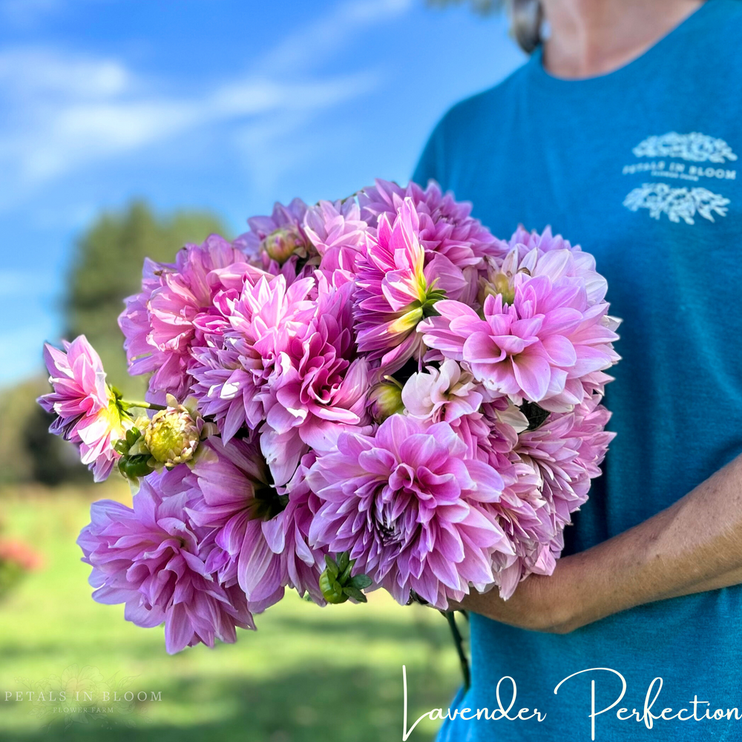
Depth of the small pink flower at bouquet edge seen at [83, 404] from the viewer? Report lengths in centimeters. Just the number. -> 77.8
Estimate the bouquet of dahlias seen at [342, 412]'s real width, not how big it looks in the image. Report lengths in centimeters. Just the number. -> 33.9
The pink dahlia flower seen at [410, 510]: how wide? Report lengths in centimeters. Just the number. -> 11.9
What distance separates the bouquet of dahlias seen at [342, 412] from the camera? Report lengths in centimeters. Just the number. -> 71.9
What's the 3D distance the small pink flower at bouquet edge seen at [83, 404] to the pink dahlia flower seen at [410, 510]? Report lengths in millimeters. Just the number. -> 229
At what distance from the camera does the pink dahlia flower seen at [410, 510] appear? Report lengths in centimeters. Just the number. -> 70.5
